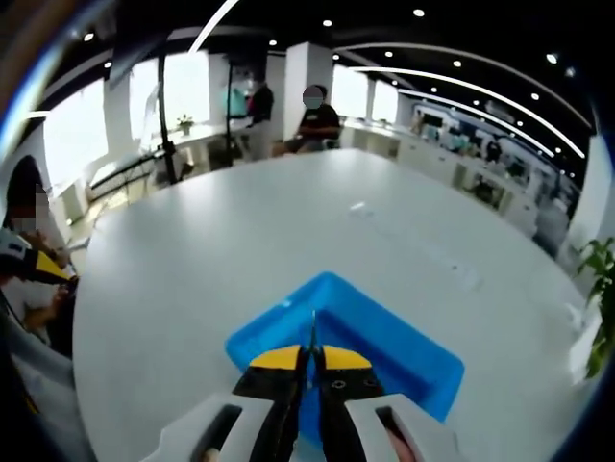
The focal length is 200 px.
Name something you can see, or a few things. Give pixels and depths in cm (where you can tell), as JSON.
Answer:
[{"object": "tweezers", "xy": [312, 337]}, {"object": "container", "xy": [394, 361], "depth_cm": 17.0}]

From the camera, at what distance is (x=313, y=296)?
0.652 ft

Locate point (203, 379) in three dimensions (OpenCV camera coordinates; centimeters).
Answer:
(-10.4, 12.9, 14.8)

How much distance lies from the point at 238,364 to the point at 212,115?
429.3cm

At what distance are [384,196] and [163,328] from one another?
53.7 centimetres

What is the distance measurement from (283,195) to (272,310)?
0.341m

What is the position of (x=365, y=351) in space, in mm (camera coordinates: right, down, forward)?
(57, 107, 183)

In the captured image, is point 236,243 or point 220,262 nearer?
point 220,262

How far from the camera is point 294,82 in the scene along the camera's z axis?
2.798m

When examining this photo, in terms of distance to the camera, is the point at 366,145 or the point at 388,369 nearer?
the point at 388,369

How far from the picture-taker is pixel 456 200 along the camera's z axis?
566 mm

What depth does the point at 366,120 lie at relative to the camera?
446.9 centimetres

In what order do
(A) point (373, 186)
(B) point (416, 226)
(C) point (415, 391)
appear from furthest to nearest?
(A) point (373, 186) → (B) point (416, 226) → (C) point (415, 391)

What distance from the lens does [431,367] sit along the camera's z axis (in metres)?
0.140

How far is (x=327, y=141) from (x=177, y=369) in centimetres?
219.7

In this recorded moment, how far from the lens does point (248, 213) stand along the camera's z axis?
1.279ft

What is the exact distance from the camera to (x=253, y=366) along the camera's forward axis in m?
0.075

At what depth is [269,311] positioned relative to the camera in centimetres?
16.0
